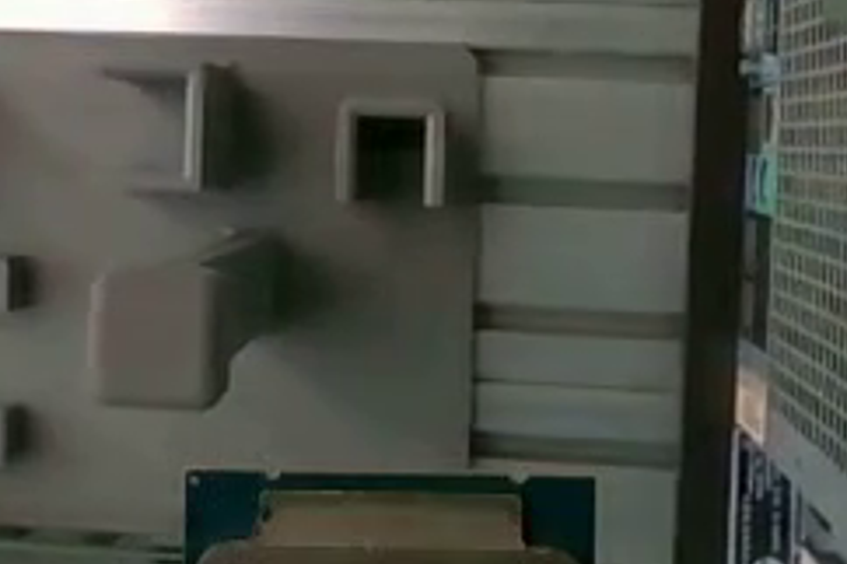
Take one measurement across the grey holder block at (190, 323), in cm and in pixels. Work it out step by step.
Actual span ~ 3.2 cm
Edges: (190, 260), (190, 411)
Span in pixels = 411 - 260 = 151 px
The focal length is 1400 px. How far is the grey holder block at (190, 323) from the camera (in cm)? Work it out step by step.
Distance from the camera = focal length * actual span / span in pixels = 1400 * 3.2 / 151 = 29.7 cm
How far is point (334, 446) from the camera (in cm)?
43.3
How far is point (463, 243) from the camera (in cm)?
43.1
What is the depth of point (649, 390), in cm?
42.9
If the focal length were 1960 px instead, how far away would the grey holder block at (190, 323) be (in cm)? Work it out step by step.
Distance from the camera = focal length * actual span / span in pixels = 1960 * 3.2 / 151 = 41.5 cm
